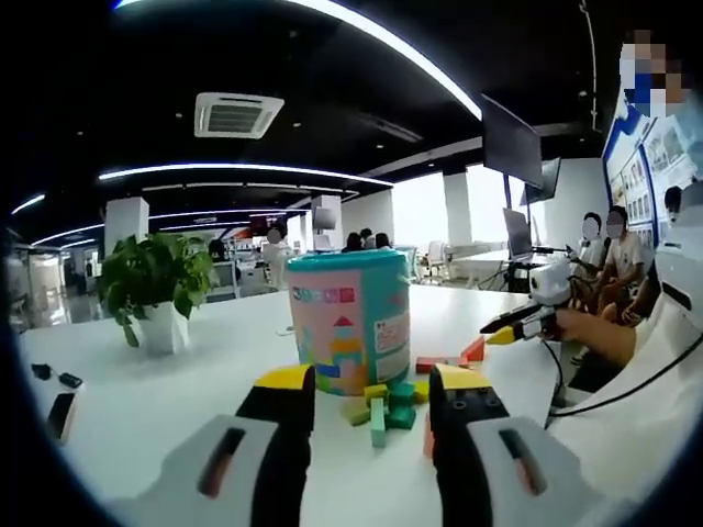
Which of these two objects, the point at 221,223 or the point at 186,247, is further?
the point at 221,223

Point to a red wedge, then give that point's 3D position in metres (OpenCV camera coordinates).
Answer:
[473,351], at (0.196, 0.153, 0.370)

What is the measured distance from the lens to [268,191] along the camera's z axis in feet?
19.32

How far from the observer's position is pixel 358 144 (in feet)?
12.98

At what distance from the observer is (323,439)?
0.21m

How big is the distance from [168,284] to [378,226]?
6.11m

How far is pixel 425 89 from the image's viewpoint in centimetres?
227.3

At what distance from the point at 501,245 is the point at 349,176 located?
367.6 cm

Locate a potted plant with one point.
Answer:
[154, 288]

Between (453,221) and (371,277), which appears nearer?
(371,277)

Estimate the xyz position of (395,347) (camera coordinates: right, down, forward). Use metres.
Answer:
(0.043, 0.116, 0.322)

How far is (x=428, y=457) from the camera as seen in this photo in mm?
177

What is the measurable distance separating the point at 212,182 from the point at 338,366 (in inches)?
228.72

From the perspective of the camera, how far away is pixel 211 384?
0.30m

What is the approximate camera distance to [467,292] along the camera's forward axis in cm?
89.6

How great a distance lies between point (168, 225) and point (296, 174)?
418.2 centimetres

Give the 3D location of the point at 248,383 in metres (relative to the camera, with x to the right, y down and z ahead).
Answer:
(-0.203, 0.201, 0.327)

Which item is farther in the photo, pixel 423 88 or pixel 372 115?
pixel 372 115

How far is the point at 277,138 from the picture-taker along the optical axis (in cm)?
324.9
